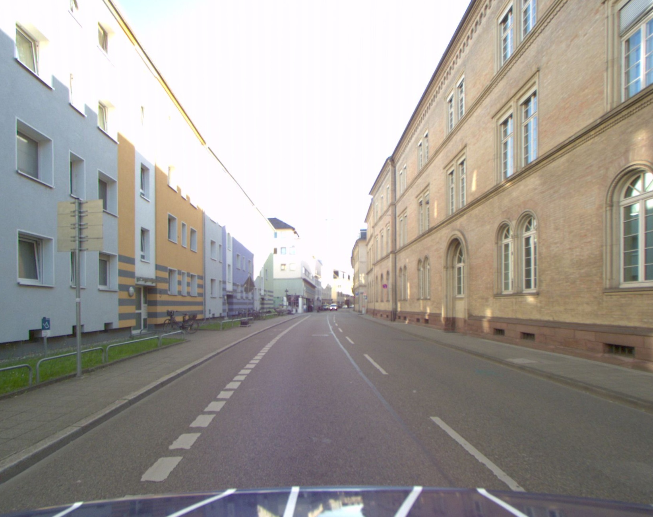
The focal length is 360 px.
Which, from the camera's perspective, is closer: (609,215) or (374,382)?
(374,382)

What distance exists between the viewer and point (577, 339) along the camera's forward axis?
32.8 ft

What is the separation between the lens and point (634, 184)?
915 centimetres

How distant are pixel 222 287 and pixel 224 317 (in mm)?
2473

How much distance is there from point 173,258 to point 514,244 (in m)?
15.3

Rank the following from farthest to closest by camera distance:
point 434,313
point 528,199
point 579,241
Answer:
point 434,313 > point 528,199 > point 579,241

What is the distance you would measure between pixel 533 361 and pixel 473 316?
20.8ft

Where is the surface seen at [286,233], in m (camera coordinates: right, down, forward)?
(-7.60, -4.30, 67.26)

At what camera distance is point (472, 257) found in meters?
17.0

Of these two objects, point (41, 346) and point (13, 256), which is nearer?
point (13, 256)

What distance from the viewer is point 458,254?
64.8 ft

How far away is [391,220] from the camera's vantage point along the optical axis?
108 feet

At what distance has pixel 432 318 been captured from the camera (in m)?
21.9

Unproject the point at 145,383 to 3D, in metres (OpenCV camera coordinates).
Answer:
(-3.75, 2.57, 6.91)

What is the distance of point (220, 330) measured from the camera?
18.9 metres

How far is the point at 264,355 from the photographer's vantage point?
36.6 feet

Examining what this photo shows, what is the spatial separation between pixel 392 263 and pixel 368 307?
21.8m

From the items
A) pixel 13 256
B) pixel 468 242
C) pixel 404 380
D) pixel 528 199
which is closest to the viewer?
pixel 404 380

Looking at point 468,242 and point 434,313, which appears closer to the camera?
point 468,242

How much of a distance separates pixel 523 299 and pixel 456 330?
712cm

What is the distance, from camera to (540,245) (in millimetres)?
12020

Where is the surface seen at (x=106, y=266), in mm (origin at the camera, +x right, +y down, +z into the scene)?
(-8162, 311, 12788)

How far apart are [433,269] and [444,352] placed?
32.9 feet
